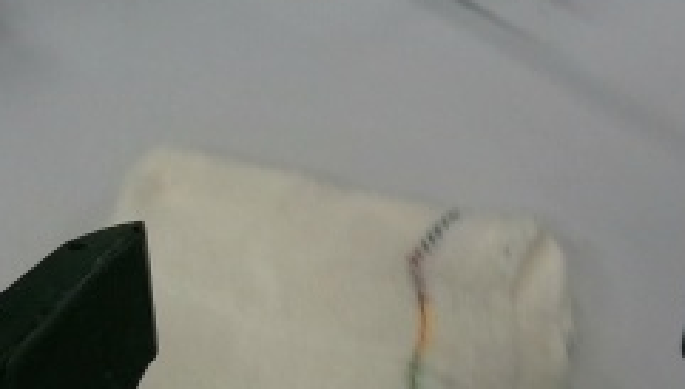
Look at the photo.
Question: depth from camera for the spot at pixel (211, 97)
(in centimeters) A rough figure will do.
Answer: 23 cm

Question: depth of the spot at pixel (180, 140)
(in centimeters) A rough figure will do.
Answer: 22 cm

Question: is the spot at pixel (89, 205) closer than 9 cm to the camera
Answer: nope

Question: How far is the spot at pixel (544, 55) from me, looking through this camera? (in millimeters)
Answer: 216 mm

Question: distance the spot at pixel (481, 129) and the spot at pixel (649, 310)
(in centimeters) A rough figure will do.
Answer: 8 cm

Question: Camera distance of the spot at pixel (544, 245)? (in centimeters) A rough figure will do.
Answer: 18 cm

